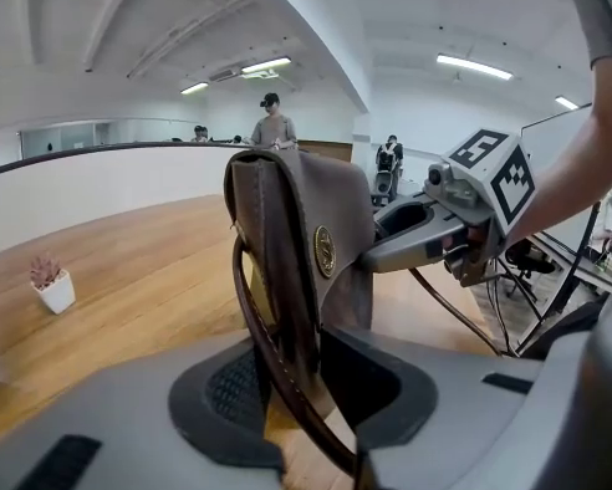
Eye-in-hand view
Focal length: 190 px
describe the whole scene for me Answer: A brown leather bag stands on a wooden surface between the jaws of a gray gripper, with a second hand-held gripper at its right side. A small potted plant sits off to the left. Behind is a white room with ceiling lights and a few people, one wearing a headset.
In terms of depth, which comes first from the camera: point (147,238) or the dark strap @ (275,373)? Answer: Between the dark strap @ (275,373) and point (147,238), the nearer to the camera turns out to be the dark strap @ (275,373).
Which of point (462,149) and point (392,115) is at the greater distance from the camera? Answer: Of point (462,149) and point (392,115), the camera is farther from point (392,115).
the depth at point (185,92)? Answer: From where the picture was taken, point (185,92) is about 390 centimetres away.
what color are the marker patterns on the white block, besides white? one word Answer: Black
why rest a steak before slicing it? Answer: So it keeps its juices
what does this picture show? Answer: A wide-angle view of grippers handling a brown leather bag on a wooden table in a bright room.
Estimate, in the real 3D scene, the distance from point (319,82) to the dark strap @ (275,373). Answer: A string stretched from point (319,82) to the dark strap @ (275,373) would measure 516 centimetres.
